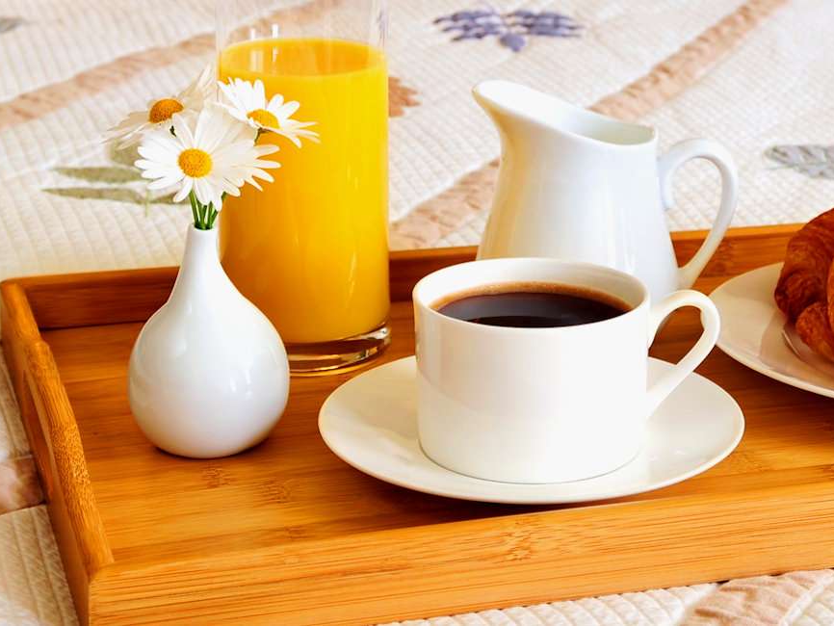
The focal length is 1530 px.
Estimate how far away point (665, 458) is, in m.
0.597
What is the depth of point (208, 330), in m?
0.601
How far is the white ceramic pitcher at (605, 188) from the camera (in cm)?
70.3
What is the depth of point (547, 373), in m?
0.556
